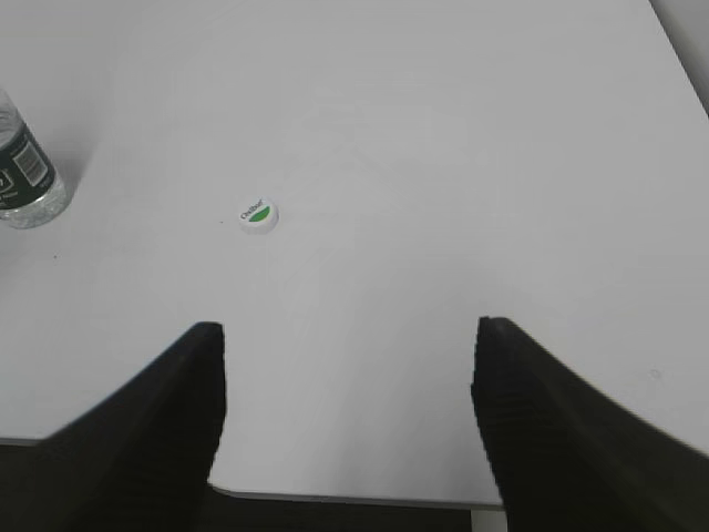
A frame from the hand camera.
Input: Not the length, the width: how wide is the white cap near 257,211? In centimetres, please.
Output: 3.1 cm.
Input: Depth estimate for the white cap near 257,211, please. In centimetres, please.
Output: 42.8 cm.
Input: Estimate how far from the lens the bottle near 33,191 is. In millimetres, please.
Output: 401 mm.
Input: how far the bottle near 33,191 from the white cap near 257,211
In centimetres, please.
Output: 16.1 cm.
